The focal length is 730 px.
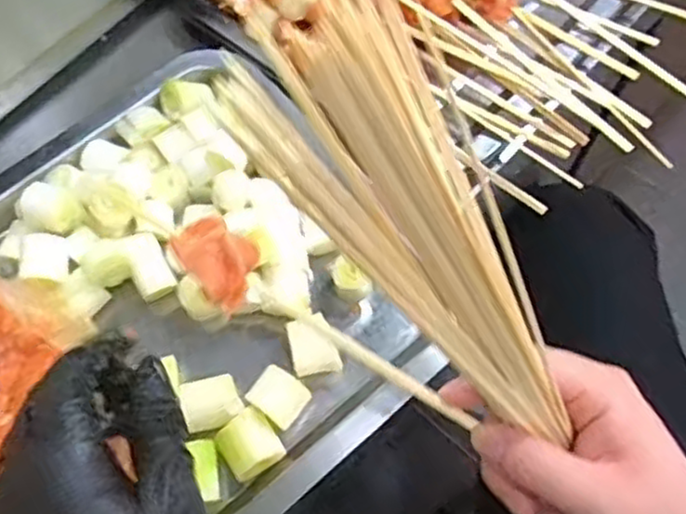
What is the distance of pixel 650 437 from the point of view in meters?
0.342

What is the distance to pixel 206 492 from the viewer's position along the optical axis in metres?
0.386

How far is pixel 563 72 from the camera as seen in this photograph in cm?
45.7

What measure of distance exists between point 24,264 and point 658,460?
336 mm

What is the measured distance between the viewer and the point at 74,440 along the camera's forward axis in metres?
0.282

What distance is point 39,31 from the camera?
482 mm

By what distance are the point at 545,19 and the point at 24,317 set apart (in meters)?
0.369

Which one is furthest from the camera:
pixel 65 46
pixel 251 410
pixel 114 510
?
pixel 65 46

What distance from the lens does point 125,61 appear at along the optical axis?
504 mm

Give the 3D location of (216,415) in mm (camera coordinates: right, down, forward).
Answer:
(-66, 82, 385)

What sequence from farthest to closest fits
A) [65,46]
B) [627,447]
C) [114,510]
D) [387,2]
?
1. [65,46]
2. [387,2]
3. [627,447]
4. [114,510]

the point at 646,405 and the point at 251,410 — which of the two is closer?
the point at 646,405

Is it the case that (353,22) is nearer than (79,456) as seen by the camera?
No

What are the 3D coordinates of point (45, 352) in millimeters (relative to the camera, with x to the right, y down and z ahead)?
(-162, 52, 398)

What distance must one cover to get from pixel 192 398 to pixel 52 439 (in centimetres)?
11.2

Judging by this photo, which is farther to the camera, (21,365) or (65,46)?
(65,46)

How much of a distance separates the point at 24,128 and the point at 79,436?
28.5 centimetres

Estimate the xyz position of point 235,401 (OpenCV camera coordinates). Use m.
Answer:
(-0.057, 0.076, 0.388)

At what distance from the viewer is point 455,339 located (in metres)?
0.359

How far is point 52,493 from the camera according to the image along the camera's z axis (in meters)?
0.279

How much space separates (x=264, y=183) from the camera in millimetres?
441

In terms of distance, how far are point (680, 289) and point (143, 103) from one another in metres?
1.101

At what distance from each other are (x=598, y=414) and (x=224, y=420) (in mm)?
184
